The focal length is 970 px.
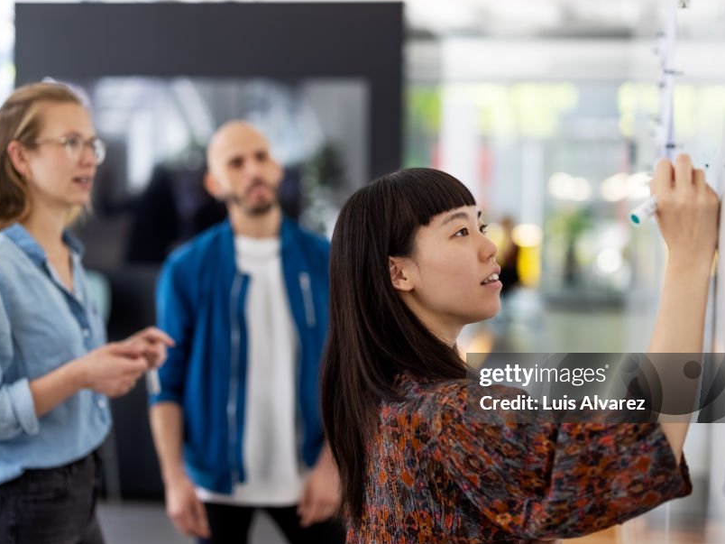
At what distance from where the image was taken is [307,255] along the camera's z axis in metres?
2.84

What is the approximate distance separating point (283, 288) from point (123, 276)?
2918 mm

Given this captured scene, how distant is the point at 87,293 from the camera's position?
228 cm

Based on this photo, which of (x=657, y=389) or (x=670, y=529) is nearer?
(x=657, y=389)

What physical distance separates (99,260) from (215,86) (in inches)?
45.5

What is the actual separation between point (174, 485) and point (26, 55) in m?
3.24

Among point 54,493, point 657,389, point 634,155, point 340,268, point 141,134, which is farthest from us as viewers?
point 141,134

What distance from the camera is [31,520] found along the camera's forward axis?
197cm

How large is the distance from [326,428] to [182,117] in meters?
4.02

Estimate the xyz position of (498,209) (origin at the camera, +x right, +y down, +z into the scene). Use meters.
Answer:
(2.06, -0.95, 14.74)

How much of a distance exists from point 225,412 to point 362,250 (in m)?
1.46

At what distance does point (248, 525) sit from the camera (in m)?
2.76

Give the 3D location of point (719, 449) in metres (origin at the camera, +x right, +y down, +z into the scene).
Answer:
(0.60, 0.30, 1.63)

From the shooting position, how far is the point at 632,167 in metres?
4.56

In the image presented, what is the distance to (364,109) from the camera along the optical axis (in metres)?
5.14

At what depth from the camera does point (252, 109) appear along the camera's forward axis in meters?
5.23

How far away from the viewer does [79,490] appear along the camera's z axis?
6.74 feet

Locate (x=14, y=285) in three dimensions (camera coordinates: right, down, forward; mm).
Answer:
(-710, 28, 1991)

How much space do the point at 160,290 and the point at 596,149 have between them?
12.8 metres

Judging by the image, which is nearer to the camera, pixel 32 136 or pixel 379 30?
pixel 32 136

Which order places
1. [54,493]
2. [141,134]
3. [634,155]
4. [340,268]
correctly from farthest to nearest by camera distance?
[141,134]
[634,155]
[54,493]
[340,268]

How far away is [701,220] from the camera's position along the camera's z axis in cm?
126

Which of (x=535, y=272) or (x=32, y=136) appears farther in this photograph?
(x=535, y=272)
